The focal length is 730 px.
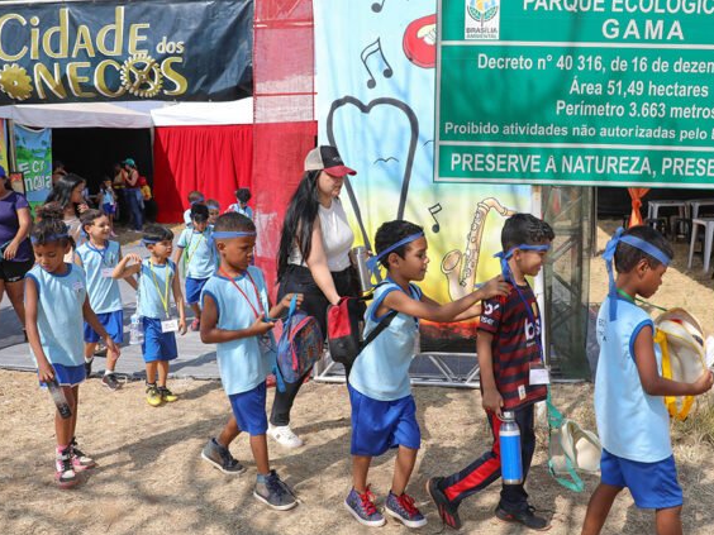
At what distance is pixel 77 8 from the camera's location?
608 centimetres

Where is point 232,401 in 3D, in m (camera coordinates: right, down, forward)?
(-0.67, 0.72, 3.98)

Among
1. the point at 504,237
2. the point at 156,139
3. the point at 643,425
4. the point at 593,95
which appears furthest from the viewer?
the point at 156,139

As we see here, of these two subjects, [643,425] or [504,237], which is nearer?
[643,425]

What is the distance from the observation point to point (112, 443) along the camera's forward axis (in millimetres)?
5133

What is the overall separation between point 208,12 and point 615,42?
10.4 feet

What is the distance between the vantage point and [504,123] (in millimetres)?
4733

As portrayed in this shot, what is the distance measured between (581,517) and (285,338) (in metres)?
1.87

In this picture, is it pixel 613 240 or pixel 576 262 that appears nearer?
pixel 613 240

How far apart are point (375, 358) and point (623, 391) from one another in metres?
1.18

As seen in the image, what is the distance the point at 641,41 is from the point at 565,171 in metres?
0.94

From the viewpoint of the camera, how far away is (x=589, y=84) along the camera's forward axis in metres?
4.67

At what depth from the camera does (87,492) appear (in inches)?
171

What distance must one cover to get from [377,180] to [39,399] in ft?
10.9

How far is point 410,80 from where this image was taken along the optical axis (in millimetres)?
5806

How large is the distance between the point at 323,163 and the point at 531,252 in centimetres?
161

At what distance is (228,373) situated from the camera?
12.9 feet

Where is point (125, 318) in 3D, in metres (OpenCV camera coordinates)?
(-2.86, 0.63, 9.24)

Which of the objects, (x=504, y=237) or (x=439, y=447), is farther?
(x=439, y=447)

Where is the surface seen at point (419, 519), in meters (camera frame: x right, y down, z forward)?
(0.32, 1.29, 3.74)

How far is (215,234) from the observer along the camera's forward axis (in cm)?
391

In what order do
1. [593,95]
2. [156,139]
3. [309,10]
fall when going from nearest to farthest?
1. [593,95]
2. [309,10]
3. [156,139]

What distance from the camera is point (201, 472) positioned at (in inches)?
180
